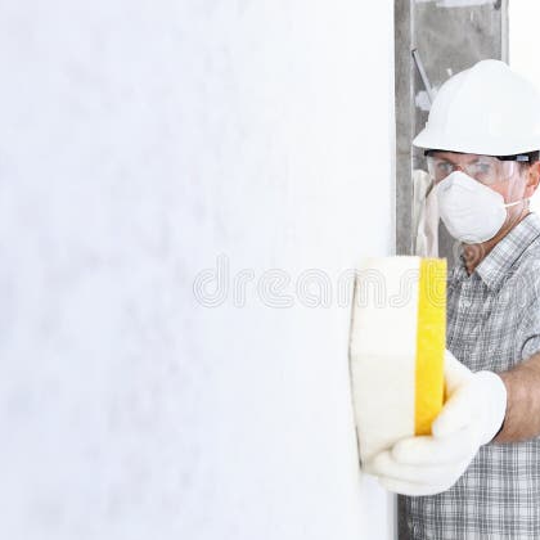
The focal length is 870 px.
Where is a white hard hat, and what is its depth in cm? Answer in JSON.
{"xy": [487, 115], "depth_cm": 173.9}
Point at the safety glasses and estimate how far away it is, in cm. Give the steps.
Position in the image: (475, 166)
Edge pixels: (428, 165), (526, 161)
Apparent span = sqrt((526 - 428)^2 + (165 - 161)^2) = 98 px
Actual span: about 19.6 cm
Depth = focal length * actual span / apparent span = 870 * 19.6 / 98 = 174.0 cm
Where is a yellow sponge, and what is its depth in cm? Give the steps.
Position in the image: (396, 350)
Edge pixels: (388, 448), (406, 257)
Apparent span = sqrt((406 - 388)^2 + (448 - 257)^2) = 192 px
Actual span: about 17.9 cm
Depth = focal length * actual span / apparent span = 870 * 17.9 / 192 = 81.1 cm
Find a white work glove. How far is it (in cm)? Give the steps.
Position in the image: (446, 436)
Edge pixels: (395, 491), (498, 376)
Apparent span = sqrt((498 - 395)^2 + (491 - 376)^2) = 154 px
Actual span: about 16.5 cm
Depth = focal length * actual span / apparent span = 870 * 16.5 / 154 = 93.2 cm
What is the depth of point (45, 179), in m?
0.474
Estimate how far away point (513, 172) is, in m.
1.748
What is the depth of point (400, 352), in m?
0.789
